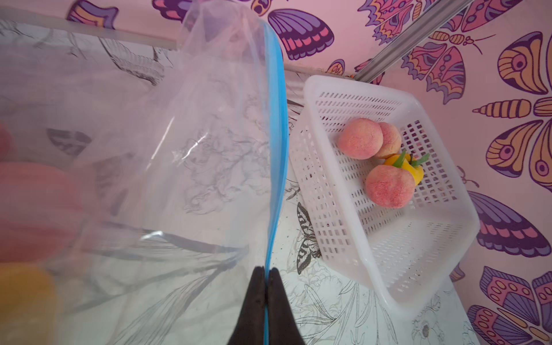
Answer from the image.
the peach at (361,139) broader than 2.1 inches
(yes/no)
yes
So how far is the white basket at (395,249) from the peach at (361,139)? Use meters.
approximately 0.174 meters
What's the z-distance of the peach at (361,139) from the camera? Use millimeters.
approximately 333 millimeters
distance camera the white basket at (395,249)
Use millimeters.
approximately 304 millimeters
